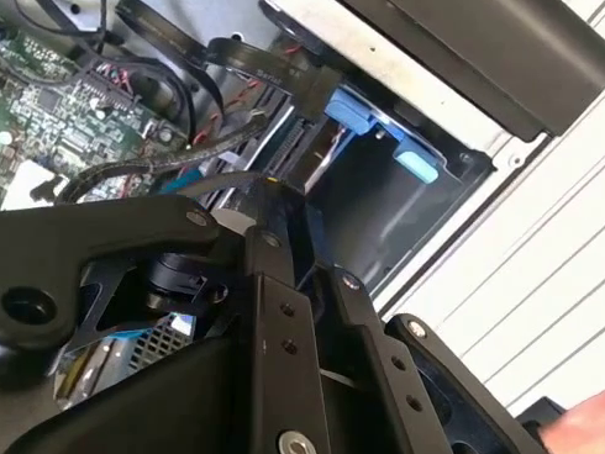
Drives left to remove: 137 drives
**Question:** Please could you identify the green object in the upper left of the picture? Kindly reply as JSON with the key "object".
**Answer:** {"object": "circuit board"}

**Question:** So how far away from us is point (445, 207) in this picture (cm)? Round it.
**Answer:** Approx. 19 centimeters.

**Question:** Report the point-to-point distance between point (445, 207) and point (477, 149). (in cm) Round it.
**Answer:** Approx. 3 centimeters.

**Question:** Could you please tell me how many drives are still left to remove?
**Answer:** 137 drives

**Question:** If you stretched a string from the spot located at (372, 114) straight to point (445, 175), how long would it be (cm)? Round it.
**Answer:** Approx. 4 centimeters.

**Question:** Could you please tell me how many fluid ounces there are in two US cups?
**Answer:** There are 16 US fluid ounces in two US cups.

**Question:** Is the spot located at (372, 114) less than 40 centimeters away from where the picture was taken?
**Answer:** Yes.

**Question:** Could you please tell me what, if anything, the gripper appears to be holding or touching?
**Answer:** Nothing that can be clearly seen

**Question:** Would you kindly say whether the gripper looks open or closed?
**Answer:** It looks closed or nearly closed

